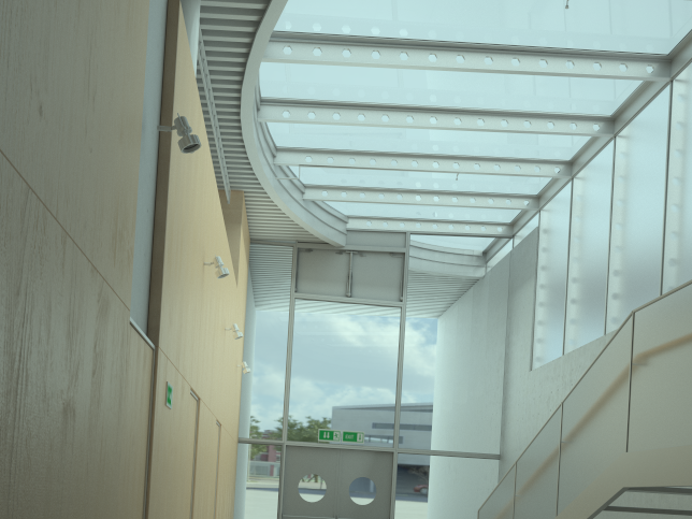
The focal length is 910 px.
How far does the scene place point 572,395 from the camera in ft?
24.8

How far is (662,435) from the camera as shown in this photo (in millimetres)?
5625

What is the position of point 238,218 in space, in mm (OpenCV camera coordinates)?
(-1533, -531, 13764)

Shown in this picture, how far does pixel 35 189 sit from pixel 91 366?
1.00 metres

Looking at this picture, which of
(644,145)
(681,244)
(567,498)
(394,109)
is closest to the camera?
(567,498)

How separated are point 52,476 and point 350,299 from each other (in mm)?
13634

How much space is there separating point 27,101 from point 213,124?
26.5ft

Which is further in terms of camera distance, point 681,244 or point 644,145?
point 644,145

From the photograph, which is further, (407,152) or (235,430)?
(235,430)

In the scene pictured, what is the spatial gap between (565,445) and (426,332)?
9058mm

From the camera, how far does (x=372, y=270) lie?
16.9 meters

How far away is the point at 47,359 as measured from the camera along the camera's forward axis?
2965 millimetres

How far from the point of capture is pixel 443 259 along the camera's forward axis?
1696cm

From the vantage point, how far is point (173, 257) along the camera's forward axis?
19.9 ft

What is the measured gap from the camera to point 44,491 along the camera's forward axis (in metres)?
2.92

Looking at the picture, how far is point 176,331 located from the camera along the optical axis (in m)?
6.35

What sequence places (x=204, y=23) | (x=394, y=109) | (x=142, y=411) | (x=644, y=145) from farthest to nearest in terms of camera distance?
(x=394, y=109) → (x=644, y=145) → (x=204, y=23) → (x=142, y=411)

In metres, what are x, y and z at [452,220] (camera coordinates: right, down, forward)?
(1.94, -0.66, 17.07)

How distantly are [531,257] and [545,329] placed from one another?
1672mm

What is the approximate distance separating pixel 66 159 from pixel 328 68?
26.3ft

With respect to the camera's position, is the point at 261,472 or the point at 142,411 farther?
the point at 261,472

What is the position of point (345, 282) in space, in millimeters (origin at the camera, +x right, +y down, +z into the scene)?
(-4, 423, 16761)

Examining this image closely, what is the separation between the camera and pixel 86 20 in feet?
11.4
